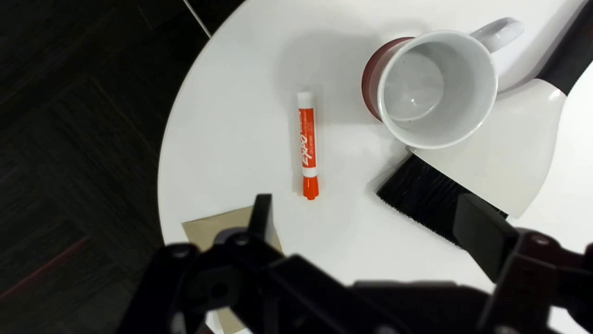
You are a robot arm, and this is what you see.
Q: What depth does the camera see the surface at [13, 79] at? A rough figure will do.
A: 104 cm
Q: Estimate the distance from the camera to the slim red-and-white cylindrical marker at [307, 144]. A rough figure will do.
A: 37 cm
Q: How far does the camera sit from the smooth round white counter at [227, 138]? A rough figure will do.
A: 37 cm
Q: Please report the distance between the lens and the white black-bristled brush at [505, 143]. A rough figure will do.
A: 36 cm
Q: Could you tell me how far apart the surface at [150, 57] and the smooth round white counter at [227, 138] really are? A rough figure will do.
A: 82 cm
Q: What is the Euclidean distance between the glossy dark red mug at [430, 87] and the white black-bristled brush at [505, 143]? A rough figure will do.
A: 10 cm
